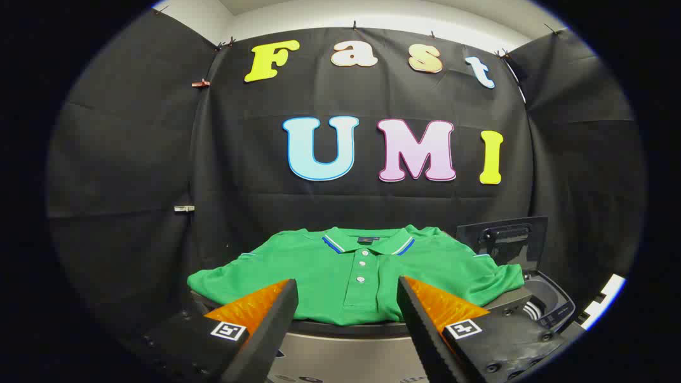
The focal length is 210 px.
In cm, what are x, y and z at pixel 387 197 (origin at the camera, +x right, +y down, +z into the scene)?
(20.0, 2.8, 86.6)

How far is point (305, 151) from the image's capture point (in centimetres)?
84.2

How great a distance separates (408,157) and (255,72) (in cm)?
89.1

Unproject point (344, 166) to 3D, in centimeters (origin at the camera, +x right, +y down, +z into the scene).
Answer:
(1.7, -12.1, 84.6)

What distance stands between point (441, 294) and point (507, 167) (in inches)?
43.71

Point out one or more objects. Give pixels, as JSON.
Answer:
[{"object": "folded green polo shirt", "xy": [350, 275]}]

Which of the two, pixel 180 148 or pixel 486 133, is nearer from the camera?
pixel 180 148

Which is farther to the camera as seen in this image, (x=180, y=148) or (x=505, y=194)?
(x=505, y=194)

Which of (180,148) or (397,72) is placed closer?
(180,148)

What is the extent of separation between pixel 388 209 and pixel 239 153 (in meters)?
0.733

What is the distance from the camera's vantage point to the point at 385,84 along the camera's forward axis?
2.637ft

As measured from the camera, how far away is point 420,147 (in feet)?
2.725

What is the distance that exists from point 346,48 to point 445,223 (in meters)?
1.119

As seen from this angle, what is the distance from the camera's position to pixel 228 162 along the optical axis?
2.728 feet

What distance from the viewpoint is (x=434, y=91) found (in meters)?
0.795

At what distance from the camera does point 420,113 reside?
811mm

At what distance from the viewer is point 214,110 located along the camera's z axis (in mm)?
786

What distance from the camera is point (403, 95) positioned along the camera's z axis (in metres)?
0.806
